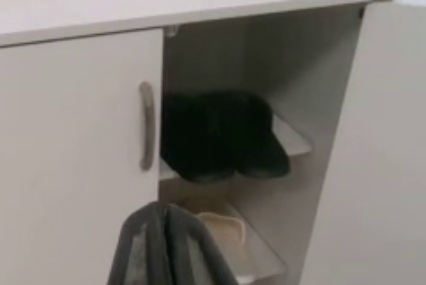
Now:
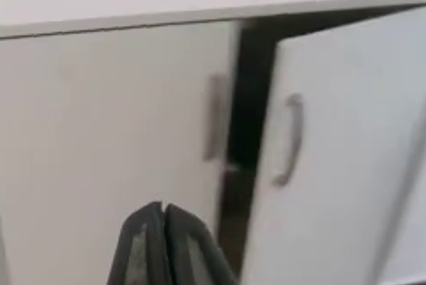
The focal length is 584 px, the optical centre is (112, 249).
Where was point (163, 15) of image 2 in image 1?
[86, 25]
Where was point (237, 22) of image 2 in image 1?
[163, 29]
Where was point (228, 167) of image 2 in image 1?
[163, 174]
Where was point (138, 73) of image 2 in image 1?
[65, 86]
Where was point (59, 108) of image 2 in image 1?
out of view
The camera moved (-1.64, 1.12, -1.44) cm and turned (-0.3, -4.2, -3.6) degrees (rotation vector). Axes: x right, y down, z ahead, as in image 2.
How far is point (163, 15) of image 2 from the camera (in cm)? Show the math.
In image 1: (86, 25)
Lens distortion: small
Corrected for the turn = (86, 25) rotated by (0.3, 4.2, 3.6) degrees = (143, 22)
Parallax in x = 143 - 163 = -20 px
Pixels from centre = 143 - 112 = 31 px
Depth = (focal length · move right - pixels from centre · move ahead) / parallax = (584 · (-1.64) - 31 · (-1.44)) / (-20) = (-957.76 - (-44.64)) / (-20) = -913.12 / (-20) = 45.7 cm
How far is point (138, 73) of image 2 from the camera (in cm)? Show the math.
In image 1: (65, 86)
Lens distortion: small
Corrected for the turn = (65, 86) rotated by (0.3, 4.2, 3.6) degrees = (118, 82)
Parallax in x = 118 - 138 = -20 px
Pixels from centre = 118 - 112 = 6 px
Depth = (focal length · move right - pixels from centre · move ahead) / parallax = (584 · (-1.64) - 6 · (-1.44)) / (-20) = (-957.76 - (-8.64)) / (-20) = -949.12 / (-20) = 47.5 cm
